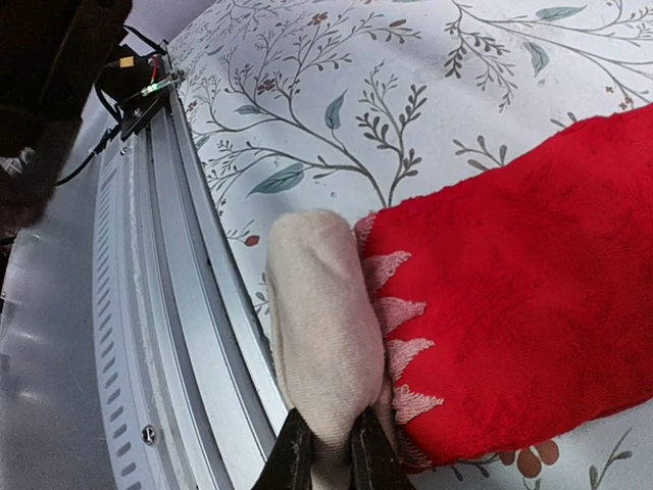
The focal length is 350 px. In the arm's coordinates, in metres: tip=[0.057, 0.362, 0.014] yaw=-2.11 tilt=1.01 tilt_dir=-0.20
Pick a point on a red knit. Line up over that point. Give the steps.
Red knit: at (526, 259)
Where the gripper would land: (332, 420)
Offset right in the image ≈ 0.061 m
Offset up in the image ≈ 0.036 m
Image right, in the arm's axes = (cos(yaw), sin(yaw)) = (cos(-2.11), sin(-2.11)) = (-0.513, -0.858)
Image up, in the arm's axes = (-sin(yaw), cos(yaw)) = (0.858, -0.513)
Move = offset right · image right + offset up · image up = 0.061 · (-0.513, -0.858) + 0.036 · (0.858, -0.513) = (0.000, -0.071) m
New position = tip + move = (0.057, 0.362) + (0.000, -0.071) = (0.057, 0.291) m
Length of the move = √(0.000² + (-0.071)²) = 0.071 m
Lined up already (within 0.02 m)? 0.071 ≥ 0.02, so no
